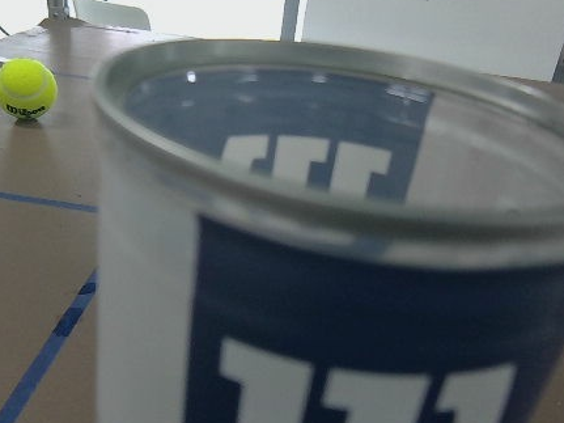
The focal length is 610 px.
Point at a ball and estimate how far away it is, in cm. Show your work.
Pixel: (25, 88)
Opposite edges: (3, 109), (46, 67)
Size in pixels = √((46 − 3)² + (109 − 67)²) = 60 px
Physical size ≈ 6.6 cm
Depth = focal length × physical size ÷ size in pixels = 610 × 6.6 ÷ 60 = 67.1 cm
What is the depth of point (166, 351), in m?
0.136
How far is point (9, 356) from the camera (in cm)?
34.6
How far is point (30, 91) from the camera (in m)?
0.664
